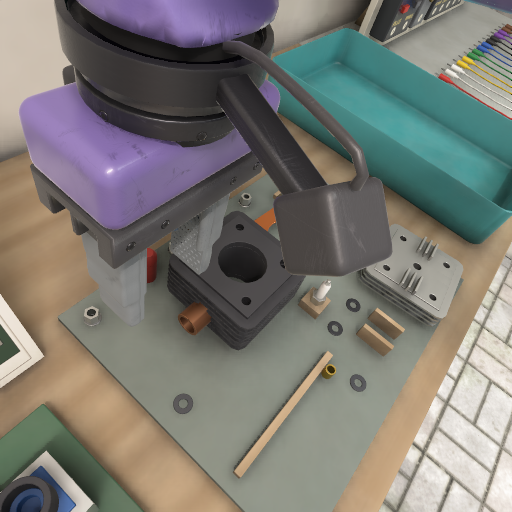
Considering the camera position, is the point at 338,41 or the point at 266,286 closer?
the point at 266,286

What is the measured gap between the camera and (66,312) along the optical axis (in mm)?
410

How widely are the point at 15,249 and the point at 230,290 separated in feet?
0.852

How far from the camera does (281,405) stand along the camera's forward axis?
15.83 inches

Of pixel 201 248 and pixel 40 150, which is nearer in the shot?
pixel 40 150

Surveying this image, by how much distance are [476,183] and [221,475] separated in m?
0.663

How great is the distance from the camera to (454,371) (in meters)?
1.455

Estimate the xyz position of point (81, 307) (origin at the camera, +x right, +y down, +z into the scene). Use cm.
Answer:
(-18.4, 5.4, 41.7)

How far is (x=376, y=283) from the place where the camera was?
1.641ft

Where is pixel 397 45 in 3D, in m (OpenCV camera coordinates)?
(0.371, -0.552, 1.037)

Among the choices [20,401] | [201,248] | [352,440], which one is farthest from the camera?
[352,440]

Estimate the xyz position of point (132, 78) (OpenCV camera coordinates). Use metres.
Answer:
(-0.035, -0.050, 0.112)

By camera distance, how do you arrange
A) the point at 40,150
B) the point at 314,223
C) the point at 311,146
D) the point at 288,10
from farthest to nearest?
the point at 288,10 → the point at 311,146 → the point at 40,150 → the point at 314,223

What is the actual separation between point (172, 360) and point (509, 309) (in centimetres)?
175.4

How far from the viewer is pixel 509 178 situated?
2.503 feet

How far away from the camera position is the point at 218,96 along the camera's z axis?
0.120 meters

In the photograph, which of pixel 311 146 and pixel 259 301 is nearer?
pixel 259 301

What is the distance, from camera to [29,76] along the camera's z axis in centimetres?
49.0

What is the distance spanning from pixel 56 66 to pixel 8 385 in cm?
39.1

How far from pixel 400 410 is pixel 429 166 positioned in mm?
362

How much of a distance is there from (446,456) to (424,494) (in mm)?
152

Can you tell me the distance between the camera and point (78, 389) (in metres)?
0.378

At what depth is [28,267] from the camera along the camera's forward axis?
44.0cm
